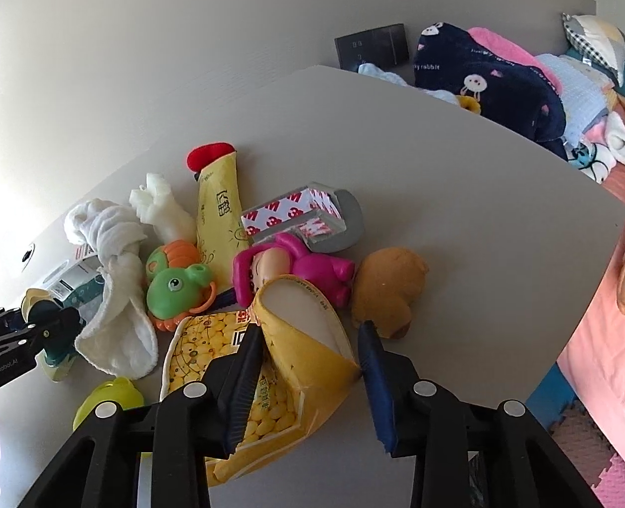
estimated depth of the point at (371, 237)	194 mm
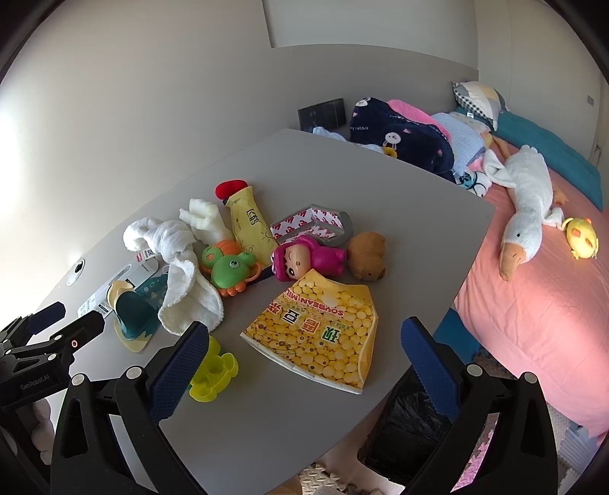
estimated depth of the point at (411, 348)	90 mm
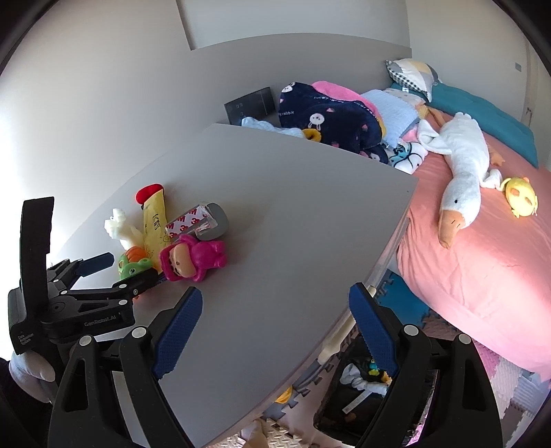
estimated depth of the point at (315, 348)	140 mm
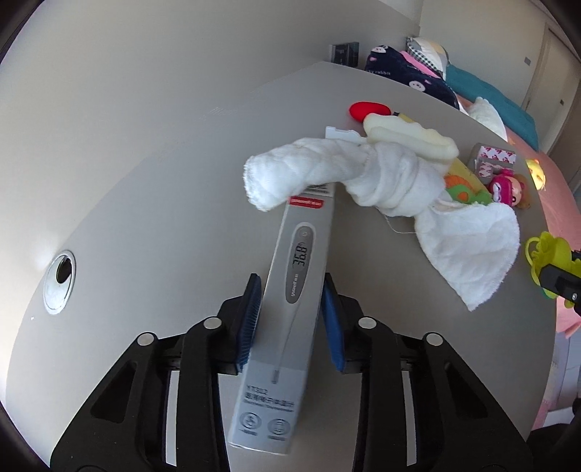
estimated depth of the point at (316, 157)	114 mm
